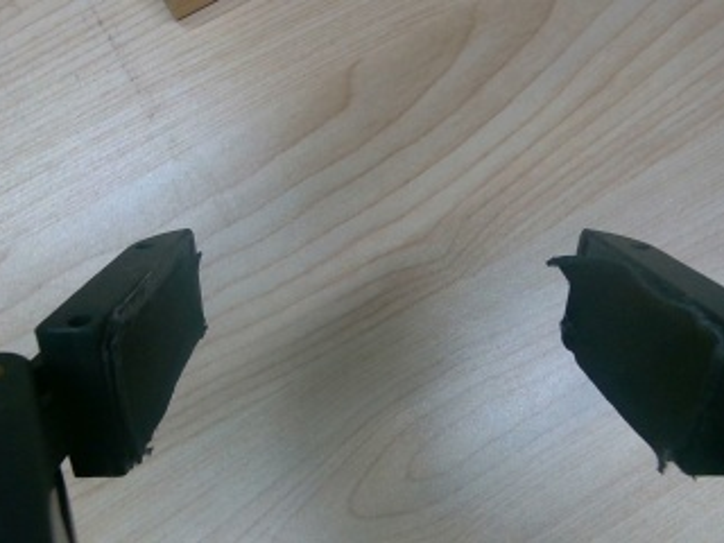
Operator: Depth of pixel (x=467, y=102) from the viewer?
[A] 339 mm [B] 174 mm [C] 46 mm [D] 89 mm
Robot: [B] 174 mm
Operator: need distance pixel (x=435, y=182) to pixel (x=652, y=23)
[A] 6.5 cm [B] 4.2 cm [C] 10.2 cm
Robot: [C] 10.2 cm
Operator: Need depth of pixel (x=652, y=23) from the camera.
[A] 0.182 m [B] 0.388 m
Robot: [A] 0.182 m
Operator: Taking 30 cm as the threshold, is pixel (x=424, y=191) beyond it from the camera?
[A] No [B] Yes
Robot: [A] No
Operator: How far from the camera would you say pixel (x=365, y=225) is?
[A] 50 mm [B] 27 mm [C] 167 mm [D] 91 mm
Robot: [C] 167 mm
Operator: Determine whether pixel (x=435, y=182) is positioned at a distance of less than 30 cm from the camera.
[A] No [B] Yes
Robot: [B] Yes
